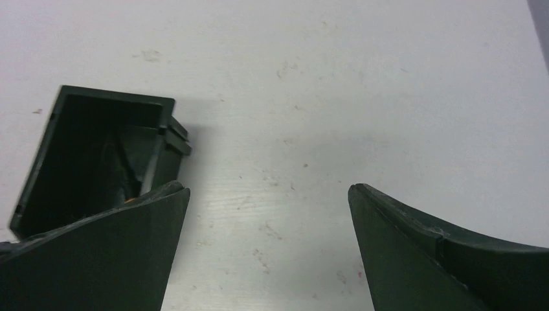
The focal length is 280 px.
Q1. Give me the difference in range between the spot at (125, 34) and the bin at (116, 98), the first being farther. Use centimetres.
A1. The spot at (125, 34) is more remote from the camera than the bin at (116, 98) by 11.0 centimeters.

